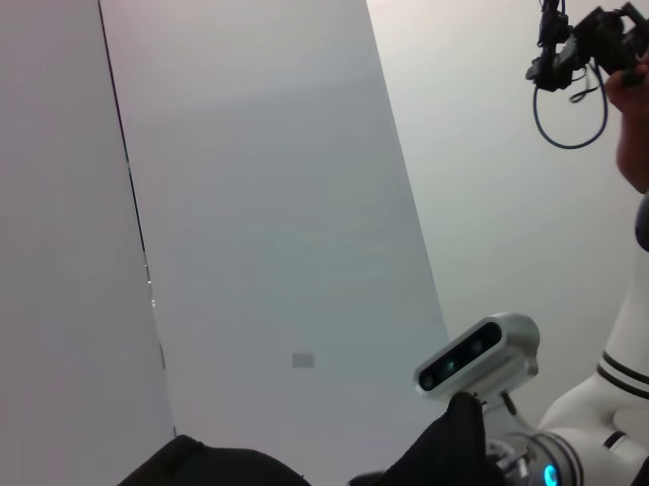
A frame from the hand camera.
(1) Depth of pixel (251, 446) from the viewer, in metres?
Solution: 0.855 m
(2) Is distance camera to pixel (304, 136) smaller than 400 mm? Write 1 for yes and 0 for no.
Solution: 0
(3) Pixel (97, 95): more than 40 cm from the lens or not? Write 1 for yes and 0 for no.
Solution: 1
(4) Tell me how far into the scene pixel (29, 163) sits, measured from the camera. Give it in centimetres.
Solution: 73.6 cm
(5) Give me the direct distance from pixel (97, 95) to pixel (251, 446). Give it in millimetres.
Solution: 562 mm
